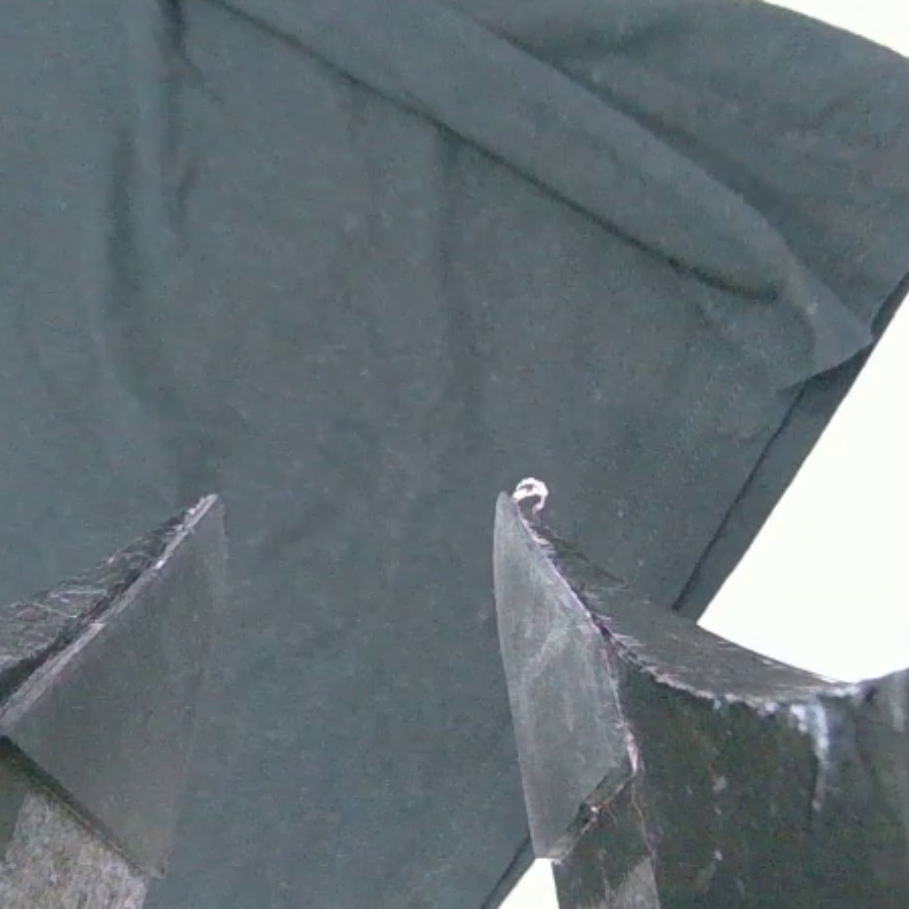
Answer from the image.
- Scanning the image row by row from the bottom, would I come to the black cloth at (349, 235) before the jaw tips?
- no
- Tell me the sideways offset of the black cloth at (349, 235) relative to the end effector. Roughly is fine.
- 7 millimeters to the left
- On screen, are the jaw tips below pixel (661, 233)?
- yes
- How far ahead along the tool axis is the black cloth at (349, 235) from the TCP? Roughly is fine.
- 128 millimeters
